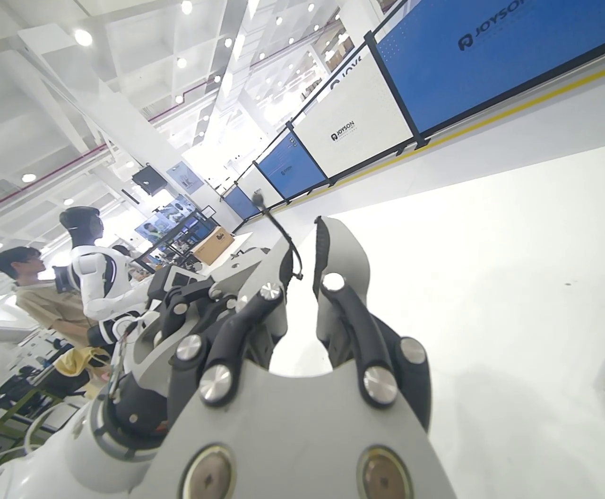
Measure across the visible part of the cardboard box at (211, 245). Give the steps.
Physical size ≈ 29.6 cm
Edge pixels: (198, 259), (227, 231)
Apparent size = √((227 − 198)² + (259 − 231)²) = 40 px
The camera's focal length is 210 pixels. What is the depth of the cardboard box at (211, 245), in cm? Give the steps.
Distance from the camera = focal length × physical size ÷ apparent size = 210 × 29.6 ÷ 40 = 155.4 cm
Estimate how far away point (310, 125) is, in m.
2.628
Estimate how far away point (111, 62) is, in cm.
327.9
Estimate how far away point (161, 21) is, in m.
3.299
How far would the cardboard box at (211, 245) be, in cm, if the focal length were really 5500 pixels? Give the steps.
Distance from the camera = focal length × physical size ÷ apparent size = 5500 × 29.6 ÷ 40 = 4070.0 cm
